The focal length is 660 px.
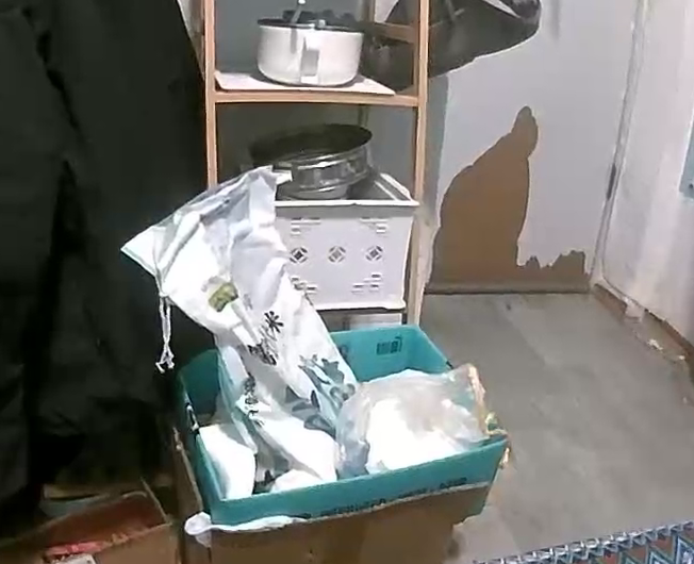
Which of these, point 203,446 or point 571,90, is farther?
point 571,90

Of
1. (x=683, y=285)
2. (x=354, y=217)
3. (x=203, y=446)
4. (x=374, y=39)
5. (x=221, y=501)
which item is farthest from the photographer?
(x=683, y=285)

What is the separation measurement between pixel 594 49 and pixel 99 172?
1.59 meters

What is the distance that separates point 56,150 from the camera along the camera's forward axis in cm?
60.5

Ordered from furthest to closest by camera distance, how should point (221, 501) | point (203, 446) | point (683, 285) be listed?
point (683, 285) > point (203, 446) > point (221, 501)

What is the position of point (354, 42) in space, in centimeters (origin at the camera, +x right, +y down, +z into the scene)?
(1.7, -34.4, 88.7)

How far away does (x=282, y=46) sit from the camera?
0.87m

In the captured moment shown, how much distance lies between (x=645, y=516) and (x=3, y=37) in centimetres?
129.4

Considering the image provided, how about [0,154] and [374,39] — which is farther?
[374,39]

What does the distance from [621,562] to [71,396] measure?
0.63 m

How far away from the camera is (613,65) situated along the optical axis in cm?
178.8

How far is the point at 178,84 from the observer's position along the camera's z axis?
0.83 meters

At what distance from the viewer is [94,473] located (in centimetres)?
92.0

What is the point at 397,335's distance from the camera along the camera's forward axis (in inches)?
36.67

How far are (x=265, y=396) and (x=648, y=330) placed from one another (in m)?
1.54

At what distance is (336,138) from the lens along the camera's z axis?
1.03 meters

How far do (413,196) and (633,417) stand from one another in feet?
2.98

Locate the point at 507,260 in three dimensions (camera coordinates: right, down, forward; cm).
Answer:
(49.4, -8.0, 199.2)

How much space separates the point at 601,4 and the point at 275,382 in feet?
5.24

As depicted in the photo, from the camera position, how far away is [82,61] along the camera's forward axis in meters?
0.62

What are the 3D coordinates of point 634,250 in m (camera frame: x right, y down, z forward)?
(0.904, -0.137, 1.931)

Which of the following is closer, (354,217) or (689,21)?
(354,217)

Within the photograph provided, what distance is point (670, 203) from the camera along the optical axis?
1795mm
